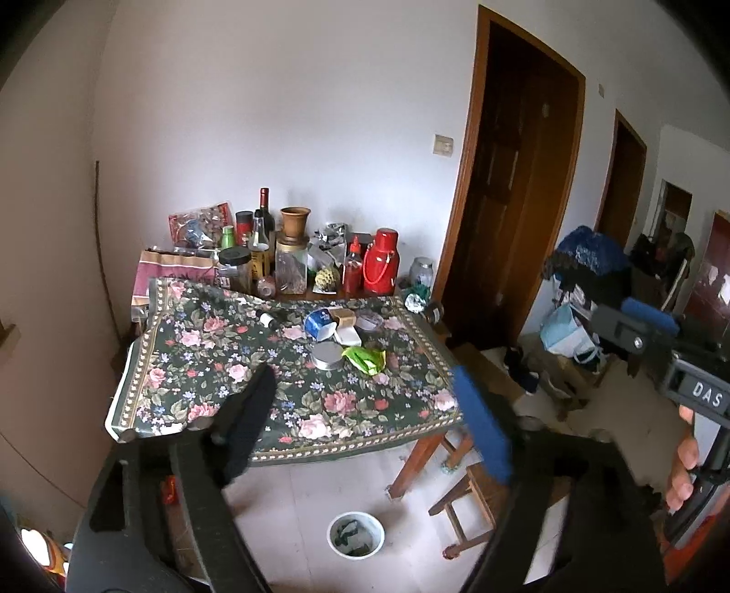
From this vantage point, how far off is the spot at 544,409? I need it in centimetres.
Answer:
About 134.2 cm.
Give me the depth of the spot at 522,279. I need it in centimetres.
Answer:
Somewhere near 171.4 cm.
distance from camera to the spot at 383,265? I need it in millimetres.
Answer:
794 mm or so.
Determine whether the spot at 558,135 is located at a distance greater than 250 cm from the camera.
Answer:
no
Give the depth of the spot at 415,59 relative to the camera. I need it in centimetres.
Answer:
About 78.0 cm.
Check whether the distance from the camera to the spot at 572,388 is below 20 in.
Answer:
no
